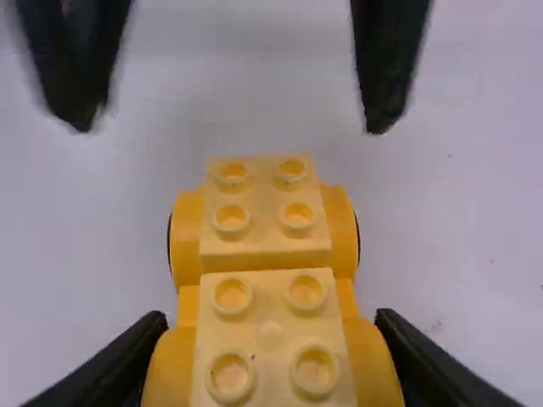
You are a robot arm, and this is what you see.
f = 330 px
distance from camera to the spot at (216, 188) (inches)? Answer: Looks like 3.5 inches.
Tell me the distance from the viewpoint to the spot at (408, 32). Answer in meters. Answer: Around 0.063 meters.
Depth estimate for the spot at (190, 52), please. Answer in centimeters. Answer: It's 23.3 centimeters away.
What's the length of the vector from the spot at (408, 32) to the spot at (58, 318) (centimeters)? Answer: It's about 13.1 centimeters.
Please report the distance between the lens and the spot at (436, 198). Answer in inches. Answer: Roughly 5.8 inches from the viewpoint.
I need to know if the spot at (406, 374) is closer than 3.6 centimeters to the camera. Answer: nope
